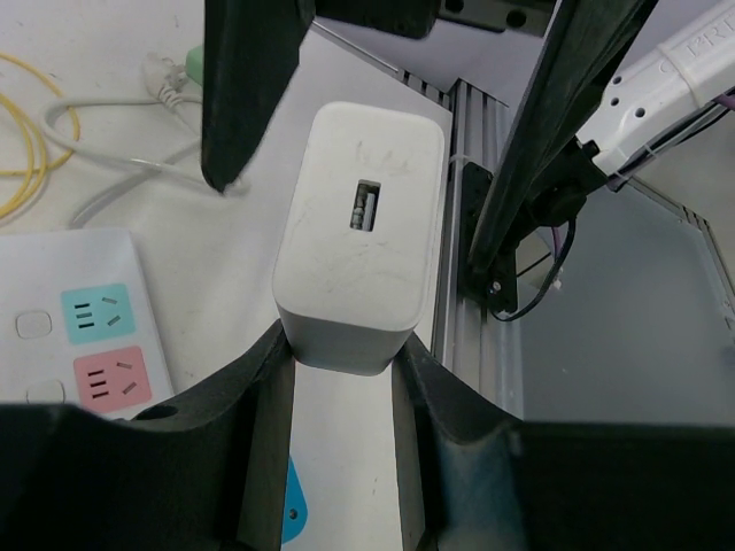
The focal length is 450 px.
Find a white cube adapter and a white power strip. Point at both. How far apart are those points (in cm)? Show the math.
White cube adapter: at (353, 264), depth ~ 9.2 cm
White power strip: at (80, 343), depth ~ 25.0 cm
Gap in the image plane ~ 16.2 cm
Depth gap = 25.0 - 9.2 = 15.8 cm
Total distance = sqrt(gap in the image plane**2 + depth gap**2) = sqrt(16.2**2 + 15.8**2) = 22.6 cm
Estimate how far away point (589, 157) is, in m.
0.38
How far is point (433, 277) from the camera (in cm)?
44.8
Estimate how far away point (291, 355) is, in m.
0.12
